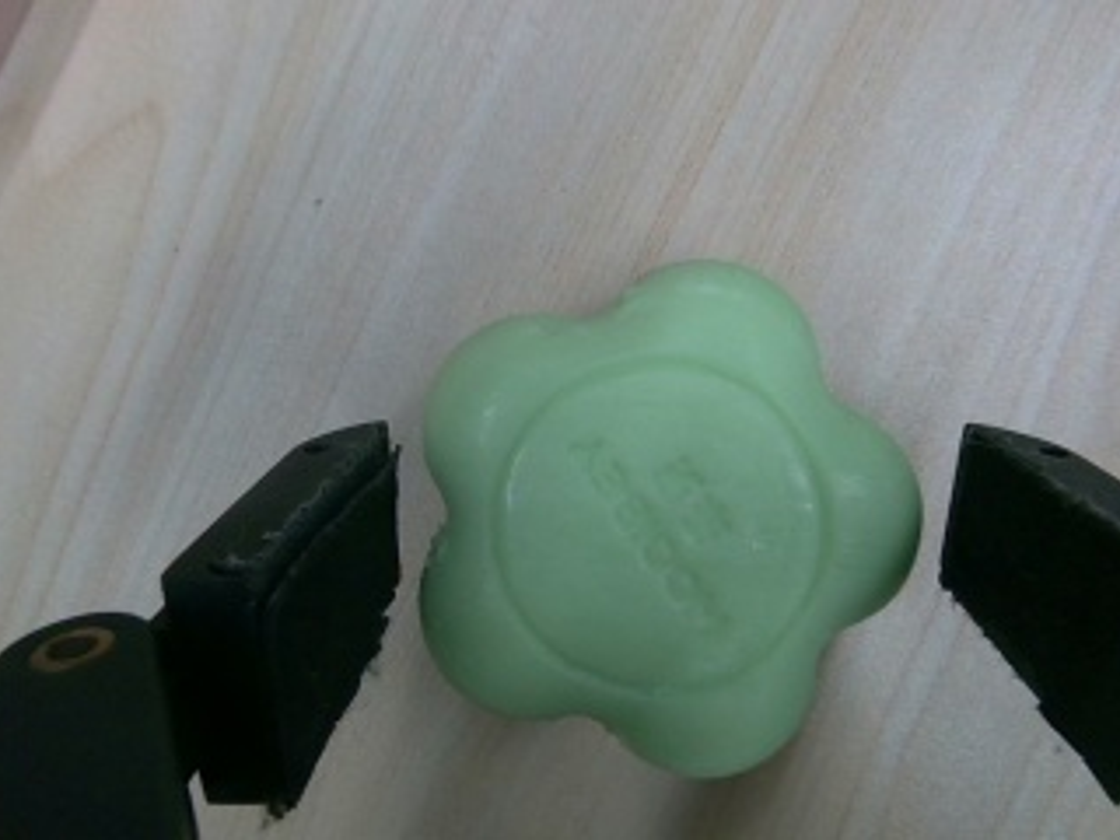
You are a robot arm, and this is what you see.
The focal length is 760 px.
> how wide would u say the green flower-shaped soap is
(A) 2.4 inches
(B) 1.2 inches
A
